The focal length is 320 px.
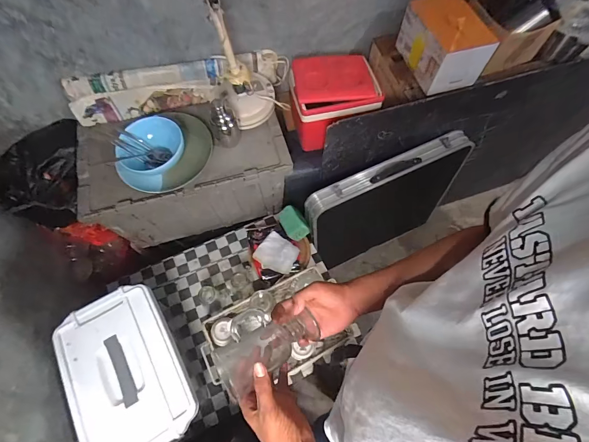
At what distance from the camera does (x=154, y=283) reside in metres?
1.06

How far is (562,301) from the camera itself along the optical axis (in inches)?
7.55

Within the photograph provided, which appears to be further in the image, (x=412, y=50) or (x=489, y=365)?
(x=412, y=50)

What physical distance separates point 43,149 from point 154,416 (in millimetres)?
812

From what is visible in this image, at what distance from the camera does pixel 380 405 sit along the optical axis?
28.6 centimetres

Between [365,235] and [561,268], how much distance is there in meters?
1.28

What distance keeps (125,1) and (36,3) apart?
0.18 metres

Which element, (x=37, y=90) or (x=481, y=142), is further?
(x=481, y=142)

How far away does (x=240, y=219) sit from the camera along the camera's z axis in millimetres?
1157

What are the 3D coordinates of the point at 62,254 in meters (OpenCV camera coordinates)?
(-0.779, 0.111, 1.059)

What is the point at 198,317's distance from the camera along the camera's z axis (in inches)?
39.46

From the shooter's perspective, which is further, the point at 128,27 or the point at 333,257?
the point at 333,257

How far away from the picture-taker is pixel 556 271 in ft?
0.67

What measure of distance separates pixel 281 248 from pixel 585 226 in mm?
825

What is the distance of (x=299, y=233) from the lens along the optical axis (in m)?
1.05

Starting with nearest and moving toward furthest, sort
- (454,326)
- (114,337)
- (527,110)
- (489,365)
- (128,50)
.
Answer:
(489,365) < (454,326) < (114,337) < (128,50) < (527,110)

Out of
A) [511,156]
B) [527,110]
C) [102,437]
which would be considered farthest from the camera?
[511,156]

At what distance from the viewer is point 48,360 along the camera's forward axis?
775 millimetres

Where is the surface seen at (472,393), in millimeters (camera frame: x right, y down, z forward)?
(125, 121, 222)

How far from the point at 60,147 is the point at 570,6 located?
5.382 feet

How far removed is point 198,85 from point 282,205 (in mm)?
474

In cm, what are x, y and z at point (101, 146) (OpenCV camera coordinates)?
(-56.9, -22.1, 93.2)

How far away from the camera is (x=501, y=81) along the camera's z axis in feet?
3.02
